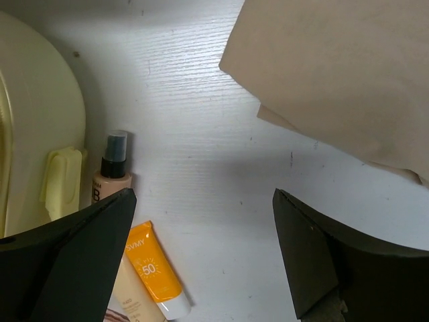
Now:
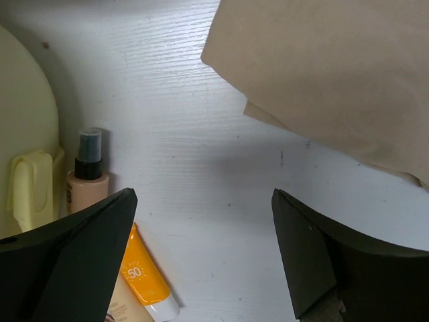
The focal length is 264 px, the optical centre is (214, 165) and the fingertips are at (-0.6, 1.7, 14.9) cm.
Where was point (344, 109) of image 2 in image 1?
[348, 111]
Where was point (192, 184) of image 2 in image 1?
[205, 184]
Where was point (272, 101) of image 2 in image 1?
[283, 105]
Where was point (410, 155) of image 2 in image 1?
[410, 153]
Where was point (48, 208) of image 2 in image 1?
[75, 201]
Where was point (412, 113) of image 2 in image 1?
[410, 114]
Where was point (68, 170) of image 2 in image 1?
[94, 169]
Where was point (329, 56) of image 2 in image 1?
[335, 64]
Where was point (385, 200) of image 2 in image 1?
[388, 199]
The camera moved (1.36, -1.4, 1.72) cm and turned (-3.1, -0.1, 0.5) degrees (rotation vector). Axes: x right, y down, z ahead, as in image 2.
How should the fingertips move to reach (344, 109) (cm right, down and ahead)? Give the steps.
Match in image 1: (348, 111)
Lens distortion: small
Corrected for the turn = (348, 111) rotated by (3.1, 0.1, -0.5) degrees = (350, 95)
Parallax in y = 95 - 109 = -14 px
Pixels from centre = 95 - 165 = -70 px
Depth = (focal length · move down - pixels from centre · move ahead) / parallax = (264 · (-1.4) - (-70) · 1.72) / (-14) = (-369.6 - (-120.4)) / (-14) = -249.2 / (-14) = 17.8 cm
Right of the camera = (x - centre x) · depth / focal length = (344 - 214) · 17.8 / 264 = 8.8 cm
Down from the camera = (y - centre y) · depth / focal length = (109 - 165) · 17.8 / 264 = -3.8 cm
Offset = (right, down, depth) - fingertips = (8.8, -3.8, 17.8) - (-0.6, 1.7, 14.9) = (9.4, -5.5, 2.9) cm
Between the fingers? no
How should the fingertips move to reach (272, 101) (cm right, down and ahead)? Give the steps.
Match in image 1: (283, 105)
Lens distortion: small
Corrected for the turn = (283, 105) rotated by (3.1, 0.1, -0.5) degrees = (284, 89)
Parallax in x = 284 - 272 = 12 px
Pixels from centre = 284 - 214 = 70 px
Depth = (focal length · move right - pixels from centre · move ahead) / parallax = (264 · 1.36 - 70 · 1.72) / 12 = (359.04 - 120.4) / 12 = 238.64 / 12 = 19.9 cm
Right of the camera = (x - centre x) · depth / focal length = (272 - 214) · 19.9 / 264 = 4.4 cm
Down from the camera = (y - centre y) · depth / focal length = (101 - 165) · 19.9 / 264 = -4.8 cm
Offset = (right, down, depth) - fingertips = (4.4, -4.8, 19.9) - (-0.6, 1.7, 14.9) = (5.0, -6.5, 5.0) cm
Between the fingers? no
